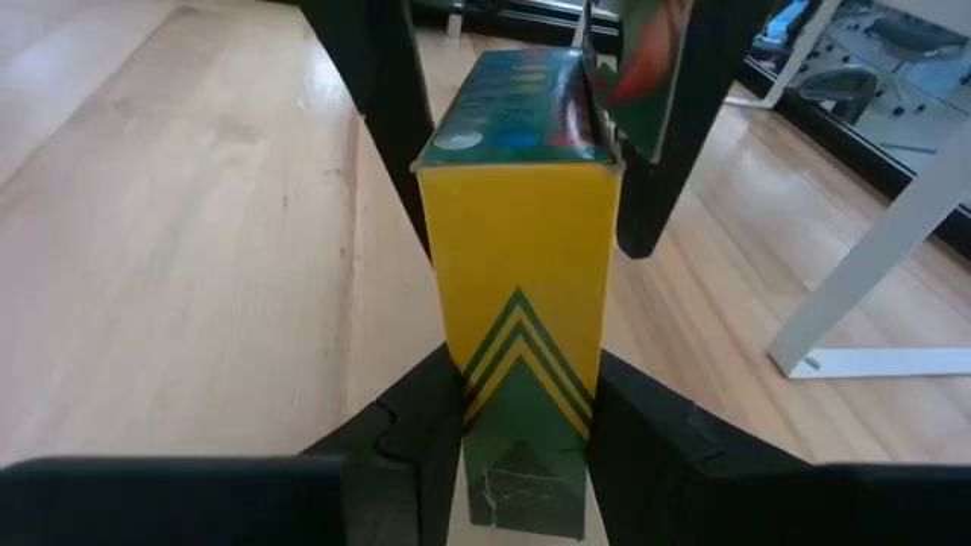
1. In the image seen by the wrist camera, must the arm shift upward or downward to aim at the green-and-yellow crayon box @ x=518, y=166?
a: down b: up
b: up
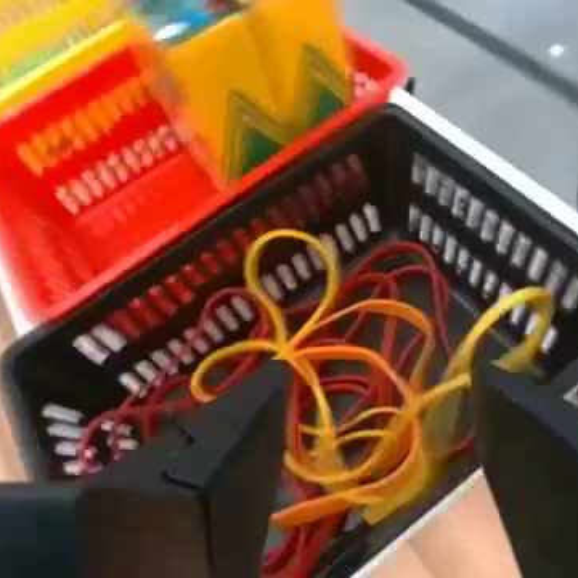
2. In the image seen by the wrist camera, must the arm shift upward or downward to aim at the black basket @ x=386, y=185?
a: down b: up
b: up
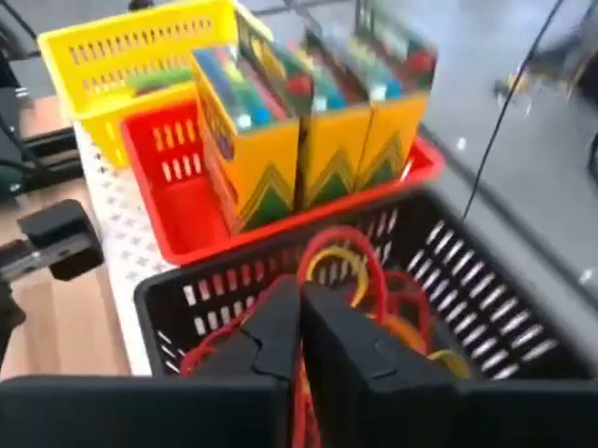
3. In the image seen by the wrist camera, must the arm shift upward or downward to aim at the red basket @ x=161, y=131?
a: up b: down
a: up
